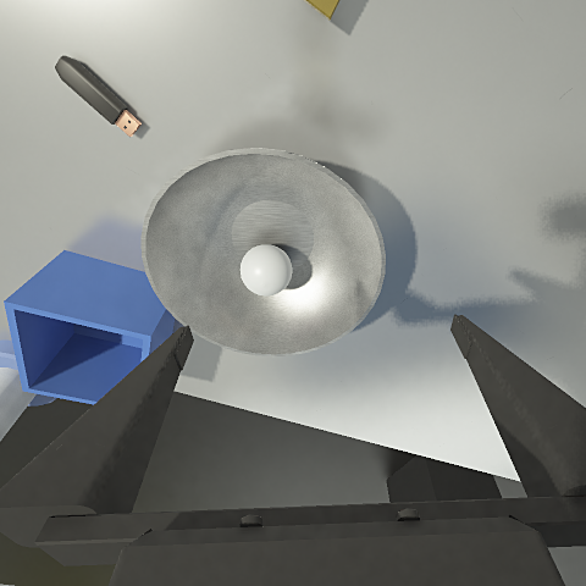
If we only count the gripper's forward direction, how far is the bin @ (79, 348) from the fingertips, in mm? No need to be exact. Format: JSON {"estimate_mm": 145}
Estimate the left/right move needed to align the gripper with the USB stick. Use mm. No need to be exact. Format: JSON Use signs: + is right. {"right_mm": -143}
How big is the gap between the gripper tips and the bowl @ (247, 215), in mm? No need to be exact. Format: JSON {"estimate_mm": 169}
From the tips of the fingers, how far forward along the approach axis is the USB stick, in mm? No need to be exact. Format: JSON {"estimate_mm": 152}
